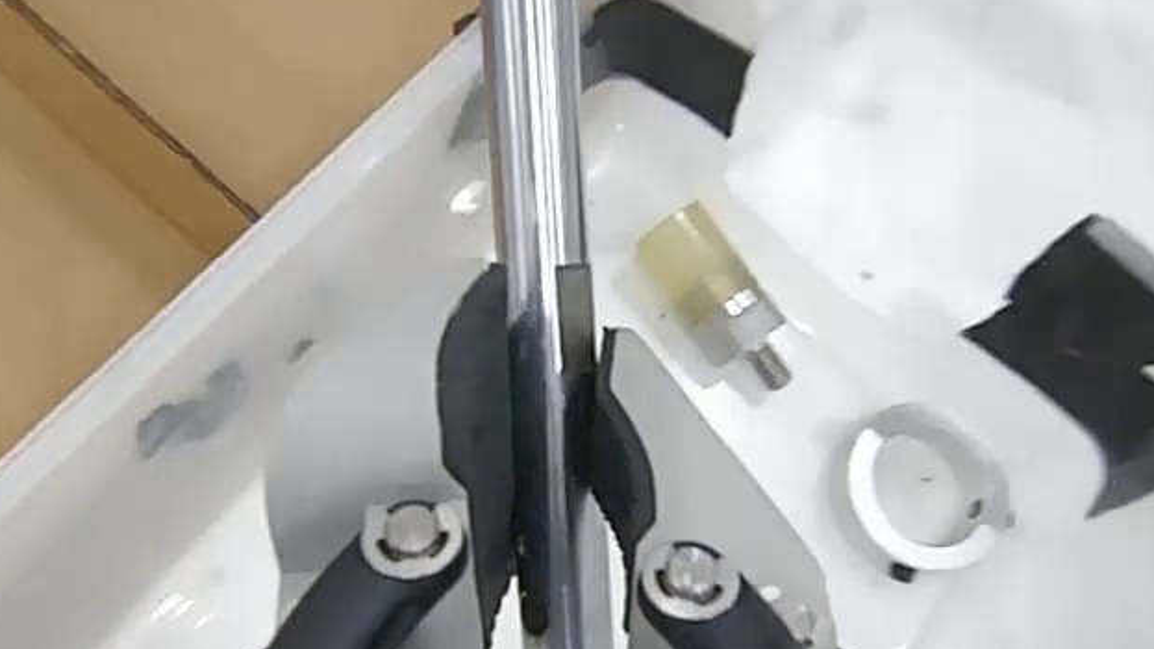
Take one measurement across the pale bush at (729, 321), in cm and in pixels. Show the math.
True size ≈ 6.1 cm
Endpoints: (660, 223), (778, 389)
Apparent size = sqrt((778 - 660)^2 + (389 - 223)^2) = 204 px
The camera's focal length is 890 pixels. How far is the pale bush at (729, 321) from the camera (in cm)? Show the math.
Distance from the camera = focal length * true size / apparent size = 890 * 6.1 / 204 = 26.6 cm
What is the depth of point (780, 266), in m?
0.290
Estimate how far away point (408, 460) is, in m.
0.097
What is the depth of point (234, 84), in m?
0.290
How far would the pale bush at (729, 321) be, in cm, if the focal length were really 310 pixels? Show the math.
Distance from the camera = focal length * true size / apparent size = 310 * 6.1 / 204 = 9.3 cm
